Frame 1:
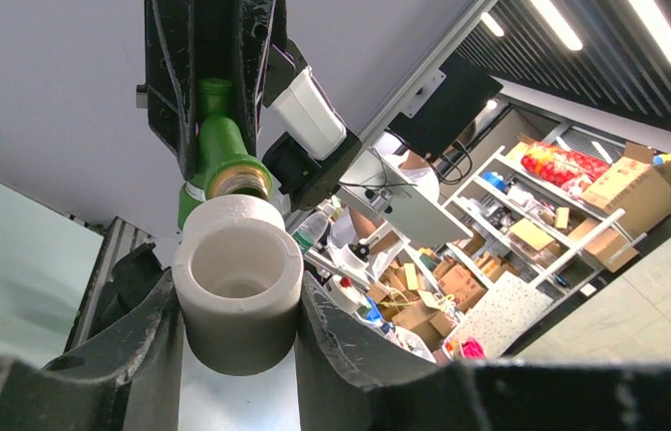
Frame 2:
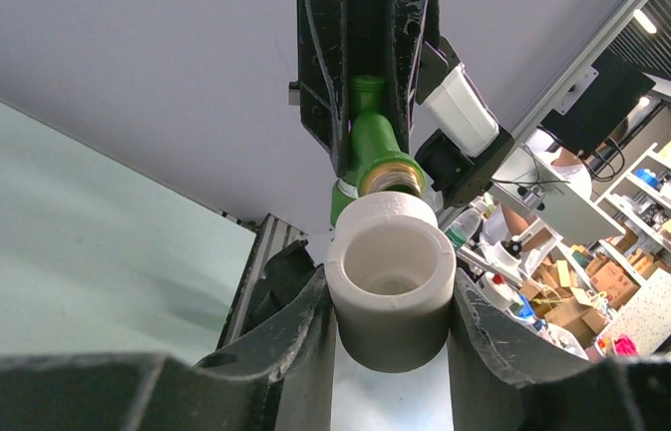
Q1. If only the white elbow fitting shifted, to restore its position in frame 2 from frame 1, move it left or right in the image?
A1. right

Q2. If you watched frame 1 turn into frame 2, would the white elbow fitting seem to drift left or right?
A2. right

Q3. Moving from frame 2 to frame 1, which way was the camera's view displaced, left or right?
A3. right

